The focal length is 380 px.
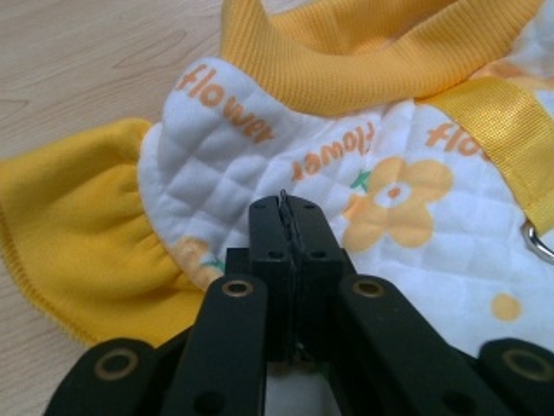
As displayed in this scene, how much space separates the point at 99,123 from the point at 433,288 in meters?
0.130

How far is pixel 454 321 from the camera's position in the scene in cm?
8.4

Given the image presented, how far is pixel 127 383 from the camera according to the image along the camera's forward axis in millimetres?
51

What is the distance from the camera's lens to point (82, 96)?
5.93 inches

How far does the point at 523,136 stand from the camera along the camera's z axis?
0.360ft

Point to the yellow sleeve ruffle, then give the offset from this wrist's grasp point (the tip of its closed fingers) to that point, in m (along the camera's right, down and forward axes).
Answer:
[73, 234], offset (-0.048, -0.001, -0.027)

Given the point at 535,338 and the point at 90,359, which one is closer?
the point at 90,359

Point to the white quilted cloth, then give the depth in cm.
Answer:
[397, 174], 11.5 cm

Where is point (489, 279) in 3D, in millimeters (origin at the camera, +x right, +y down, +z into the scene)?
(55, 19, 103)

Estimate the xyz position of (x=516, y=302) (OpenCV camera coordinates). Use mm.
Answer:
(55, 22, 92)

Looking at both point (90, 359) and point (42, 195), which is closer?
point (90, 359)

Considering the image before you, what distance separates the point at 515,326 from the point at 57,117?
0.164 m

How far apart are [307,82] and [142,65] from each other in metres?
0.087

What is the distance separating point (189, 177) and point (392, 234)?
0.178ft

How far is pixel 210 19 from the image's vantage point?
0.174 m

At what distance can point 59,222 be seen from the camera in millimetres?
85

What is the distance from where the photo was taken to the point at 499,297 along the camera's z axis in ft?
0.307

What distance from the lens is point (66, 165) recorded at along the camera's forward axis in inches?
3.34
